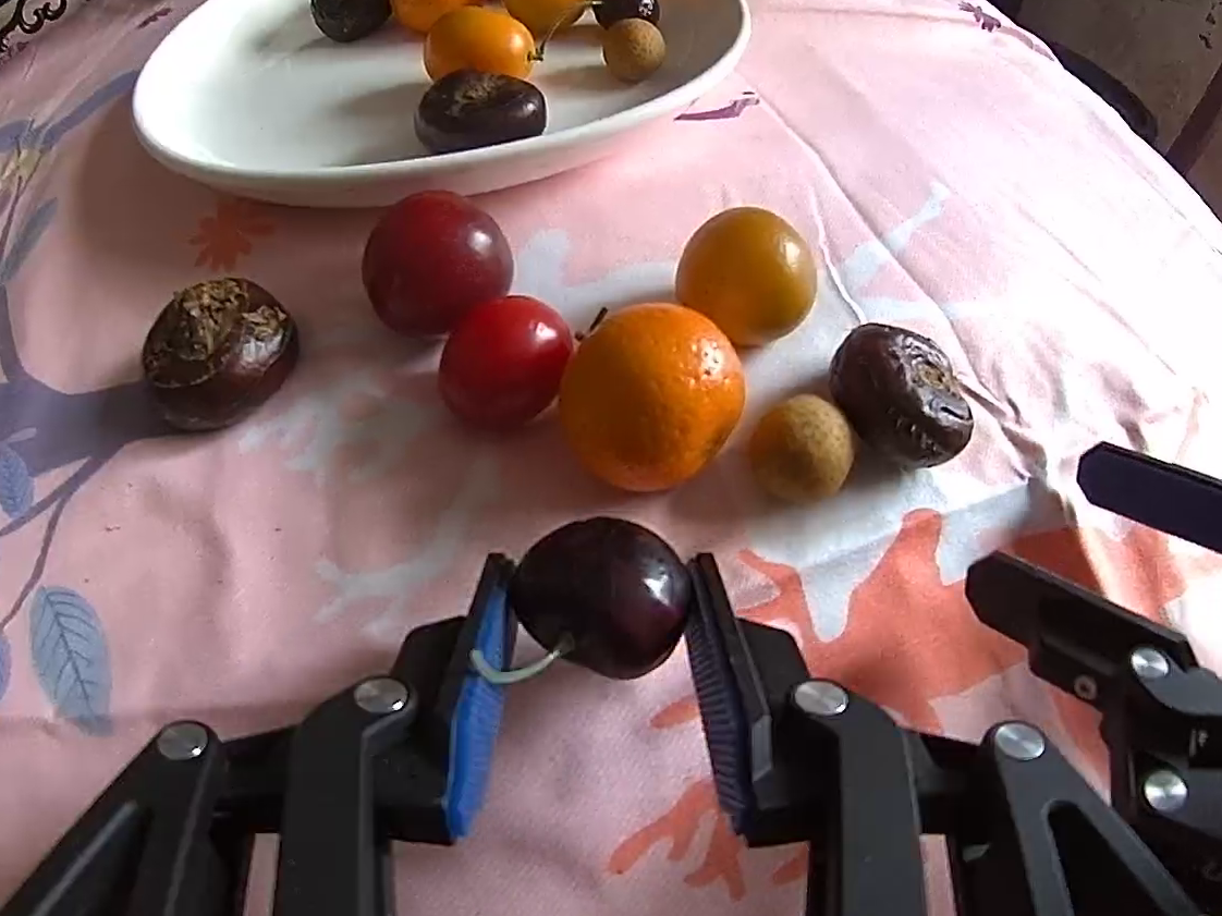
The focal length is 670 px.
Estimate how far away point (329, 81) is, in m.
0.24
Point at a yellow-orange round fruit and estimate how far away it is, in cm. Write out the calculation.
Position in the image: (747, 273)
Opposite edges: (695, 232), (805, 318)
Size in the image = √((805 − 695)² + (318 − 232)²) = 140 px
Physical size ≈ 3.5 cm
Distance from the camera = focal length × physical size / size in the image = 670 × 3.5 / 140 = 16.8 cm
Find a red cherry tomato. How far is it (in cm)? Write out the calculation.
Position in the image: (505, 361)
Opposite edges: (478, 431), (528, 297)
Size in the image = √((528 − 478)² + (431 − 297)²) = 143 px
Physical size ≈ 3.3 cm
Distance from the camera = focal length × physical size / size in the image = 670 × 3.3 / 143 = 15.5 cm
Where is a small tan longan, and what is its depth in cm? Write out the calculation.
Position in the image: (802, 448)
Opposite edges: (753, 480), (849, 422)
Size in the image = √((849 − 753)² + (480 − 422)²) = 112 px
Physical size ≈ 2.5 cm
Distance from the camera = focal length × physical size / size in the image = 670 × 2.5 / 112 = 15.0 cm
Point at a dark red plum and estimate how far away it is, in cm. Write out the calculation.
Position in the image: (437, 263)
Opposite edges: (370, 302), (494, 220)
Size in the image = √((494 − 370)² + (302 − 220)²) = 149 px
Physical size ≈ 3.6 cm
Distance from the camera = focal length × physical size / size in the image = 670 × 3.6 / 149 = 16.2 cm
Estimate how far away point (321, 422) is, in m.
0.16
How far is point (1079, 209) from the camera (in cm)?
22.7
